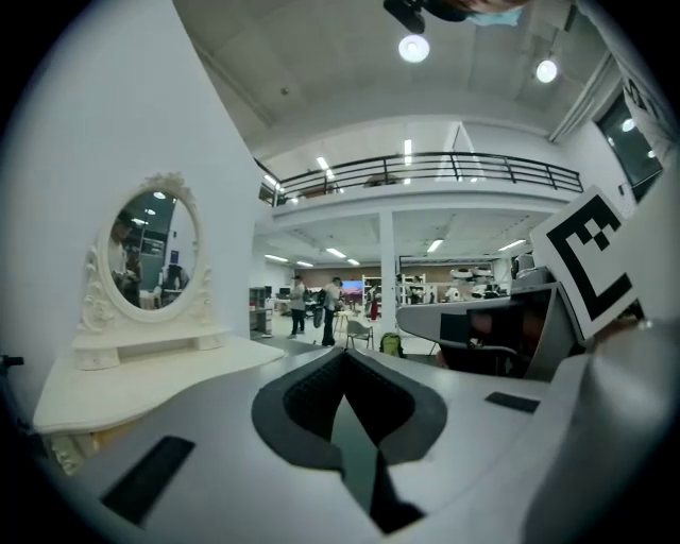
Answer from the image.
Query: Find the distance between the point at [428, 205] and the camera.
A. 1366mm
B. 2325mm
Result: B. 2325mm
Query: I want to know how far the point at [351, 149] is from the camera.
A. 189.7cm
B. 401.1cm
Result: B. 401.1cm
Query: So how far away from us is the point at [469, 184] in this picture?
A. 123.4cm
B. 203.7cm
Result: B. 203.7cm
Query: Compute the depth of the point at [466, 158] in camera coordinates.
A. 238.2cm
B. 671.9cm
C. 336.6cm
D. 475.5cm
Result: A. 238.2cm
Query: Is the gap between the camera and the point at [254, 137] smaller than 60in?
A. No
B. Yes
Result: A. No
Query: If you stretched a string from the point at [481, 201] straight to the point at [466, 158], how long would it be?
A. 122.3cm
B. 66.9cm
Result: A. 122.3cm
